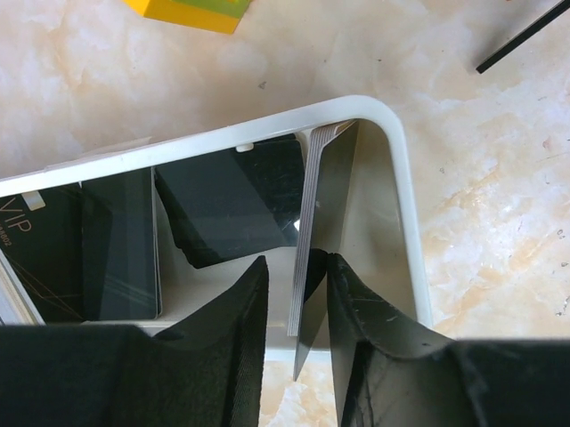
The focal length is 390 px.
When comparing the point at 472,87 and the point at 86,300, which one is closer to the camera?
the point at 472,87

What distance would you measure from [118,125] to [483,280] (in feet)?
0.702

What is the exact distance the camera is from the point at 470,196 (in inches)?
6.77

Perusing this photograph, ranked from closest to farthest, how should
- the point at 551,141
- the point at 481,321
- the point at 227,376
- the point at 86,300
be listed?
1. the point at 227,376
2. the point at 551,141
3. the point at 481,321
4. the point at 86,300

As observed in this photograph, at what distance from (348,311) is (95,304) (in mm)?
181

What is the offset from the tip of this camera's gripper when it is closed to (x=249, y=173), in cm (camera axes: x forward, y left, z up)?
(4.4, 2.3, 4.0)

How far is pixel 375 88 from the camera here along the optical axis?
171 mm

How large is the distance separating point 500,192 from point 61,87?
245 mm

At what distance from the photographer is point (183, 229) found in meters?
0.218

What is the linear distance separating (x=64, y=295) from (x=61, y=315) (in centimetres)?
1.1

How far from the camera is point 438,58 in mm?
158

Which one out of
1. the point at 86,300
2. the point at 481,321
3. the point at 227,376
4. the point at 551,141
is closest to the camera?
the point at 227,376

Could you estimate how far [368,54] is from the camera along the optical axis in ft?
0.548

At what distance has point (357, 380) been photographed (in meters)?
0.070

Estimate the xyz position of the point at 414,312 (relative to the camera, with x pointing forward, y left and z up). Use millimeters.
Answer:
(139, -48, -36)

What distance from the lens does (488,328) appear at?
7.49 inches

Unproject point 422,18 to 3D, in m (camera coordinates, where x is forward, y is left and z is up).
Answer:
(0.155, -0.057, 0.080)

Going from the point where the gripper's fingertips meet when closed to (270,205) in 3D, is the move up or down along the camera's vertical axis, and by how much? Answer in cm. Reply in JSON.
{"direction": "up", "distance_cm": 2.3}

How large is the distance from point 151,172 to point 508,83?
0.558ft

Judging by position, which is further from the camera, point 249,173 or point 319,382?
point 319,382

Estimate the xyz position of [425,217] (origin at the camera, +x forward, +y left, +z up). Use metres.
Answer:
(0.182, -0.067, -0.002)

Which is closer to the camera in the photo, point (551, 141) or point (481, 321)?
point (551, 141)

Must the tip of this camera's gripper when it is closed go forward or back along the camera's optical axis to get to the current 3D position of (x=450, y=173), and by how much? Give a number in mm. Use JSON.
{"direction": "forward", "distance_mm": 23}

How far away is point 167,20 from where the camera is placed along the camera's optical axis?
14.0cm

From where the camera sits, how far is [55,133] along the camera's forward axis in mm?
242

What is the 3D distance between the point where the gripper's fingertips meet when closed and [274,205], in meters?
0.053
